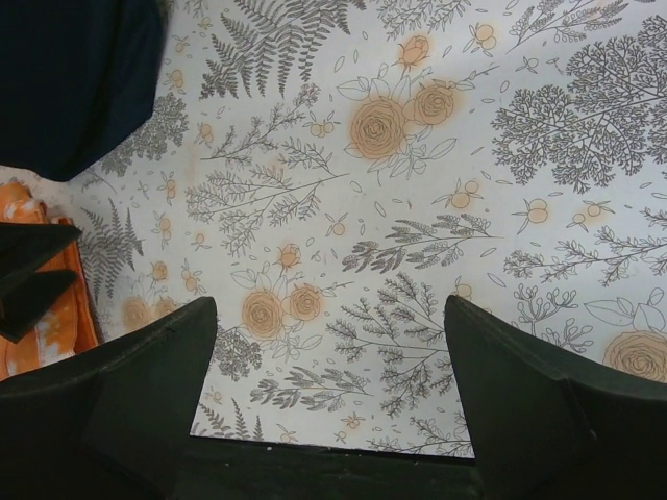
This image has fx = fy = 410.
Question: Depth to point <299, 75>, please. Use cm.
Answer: 31.2 cm.

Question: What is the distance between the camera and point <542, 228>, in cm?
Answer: Close to 25.2 cm.

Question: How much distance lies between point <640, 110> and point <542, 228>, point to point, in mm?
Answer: Roughly 82 mm.

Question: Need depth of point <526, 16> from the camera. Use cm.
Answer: Estimated at 24.9 cm.

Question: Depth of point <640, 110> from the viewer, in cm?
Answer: Maybe 22.9 cm.

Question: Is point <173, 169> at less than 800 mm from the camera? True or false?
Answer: true

